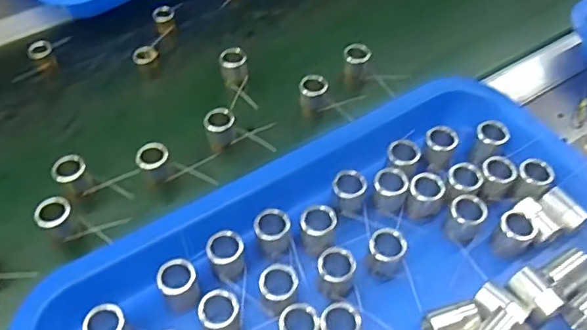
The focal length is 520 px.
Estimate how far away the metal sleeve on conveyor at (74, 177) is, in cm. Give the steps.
Endpoints: (55, 161), (84, 196)
Actual span ≈ 3.4 cm
Span in the image = √((84 - 55)² + (196 - 161)²) = 45 px
Depth = focal length · actual span / span in the image = 520 · 3.4 / 45 = 39.3 cm
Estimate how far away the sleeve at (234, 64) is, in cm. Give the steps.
Endpoints: (233, 47), (233, 85)
Actual span ≈ 3.4 cm
Span in the image = 85 - 47 = 38 px
Depth = focal length · actual span / span in the image = 520 · 3.4 / 38 = 46.5 cm
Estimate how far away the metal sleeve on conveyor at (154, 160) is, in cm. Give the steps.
Endpoints: (154, 141), (154, 183)
Actual span ≈ 3.2 cm
Span in the image = 183 - 141 = 42 px
Depth = focal length · actual span / span in the image = 520 · 3.2 / 42 = 39.6 cm
